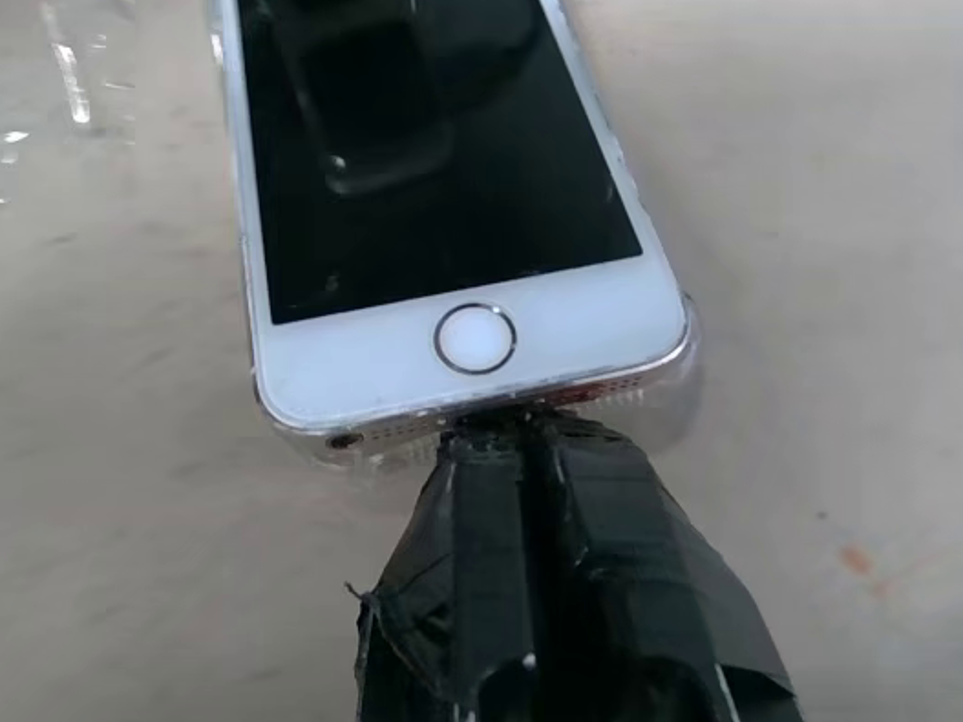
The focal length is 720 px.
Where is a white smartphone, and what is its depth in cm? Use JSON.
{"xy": [454, 254], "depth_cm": 10.3}
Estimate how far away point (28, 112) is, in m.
0.134
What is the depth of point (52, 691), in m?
0.096
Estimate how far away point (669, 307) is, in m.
0.099
